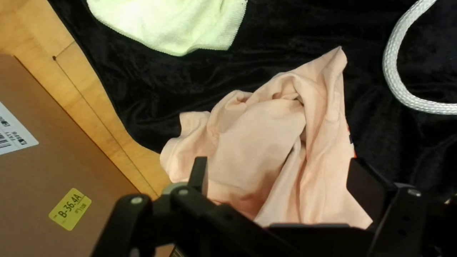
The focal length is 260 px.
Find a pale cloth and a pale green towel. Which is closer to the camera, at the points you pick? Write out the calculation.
Pale cloth: pixel (270, 136), depth: about 26.3 cm
Pale green towel: pixel (178, 26), depth: about 30.7 cm
Comparison: 26.3 < 30.7
Closer to the camera: pale cloth
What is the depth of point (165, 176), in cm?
36.4
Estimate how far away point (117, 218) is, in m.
0.095
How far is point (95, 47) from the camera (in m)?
0.338
